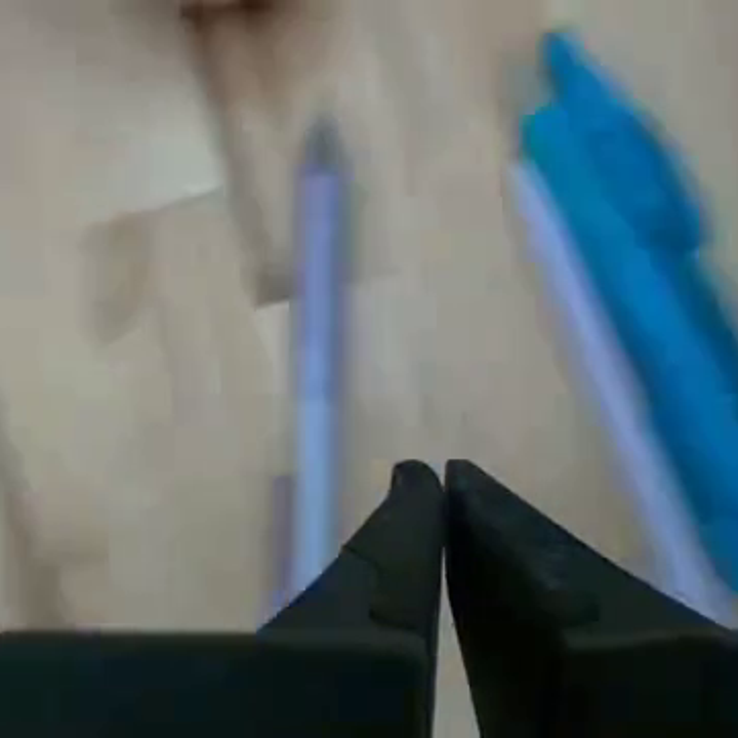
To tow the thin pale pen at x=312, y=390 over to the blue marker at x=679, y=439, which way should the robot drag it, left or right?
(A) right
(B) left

(A)

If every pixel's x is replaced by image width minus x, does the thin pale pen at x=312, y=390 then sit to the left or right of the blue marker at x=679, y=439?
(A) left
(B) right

(B)

